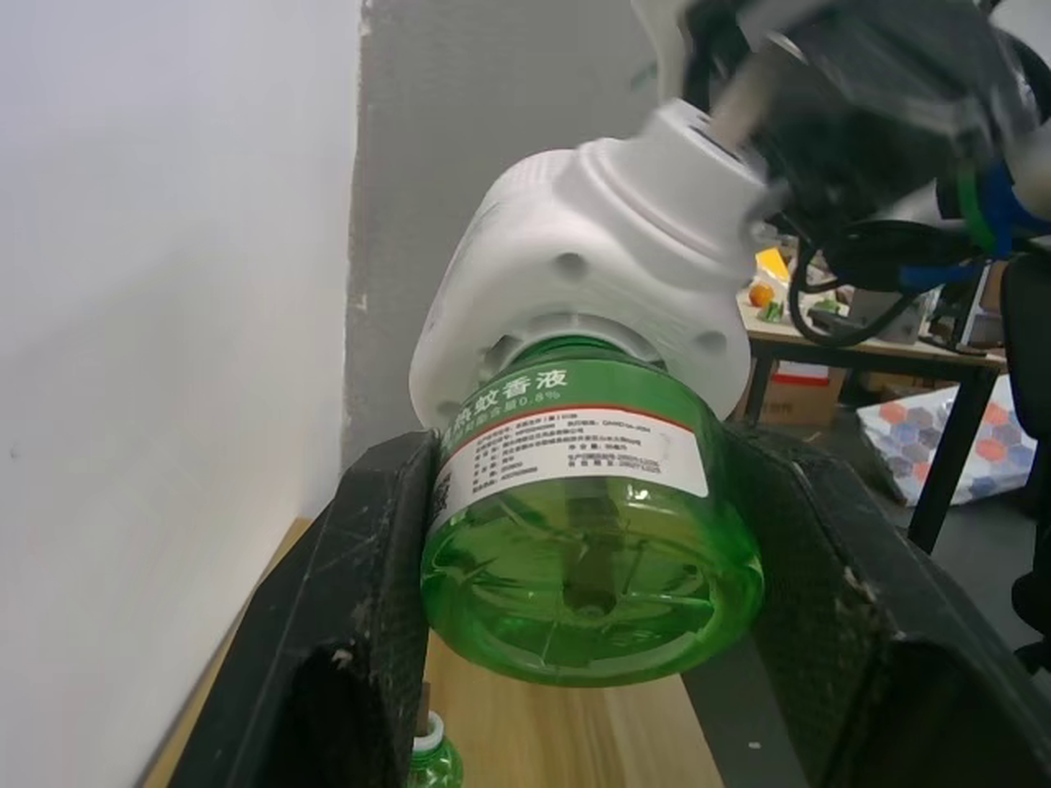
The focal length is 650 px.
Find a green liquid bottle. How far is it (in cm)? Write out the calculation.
Position in the image: (583, 526)
Endpoints: (434, 491), (757, 543)
Span in pixels = √((757 - 434)² + (543 - 491)²) = 327 px
Actual span ≈ 3.8 cm
Distance = focal length × actual span / span in pixels = 650 × 3.8 / 327 = 7.6 cm
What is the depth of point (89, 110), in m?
0.224
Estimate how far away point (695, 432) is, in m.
0.079
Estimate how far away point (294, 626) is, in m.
0.058
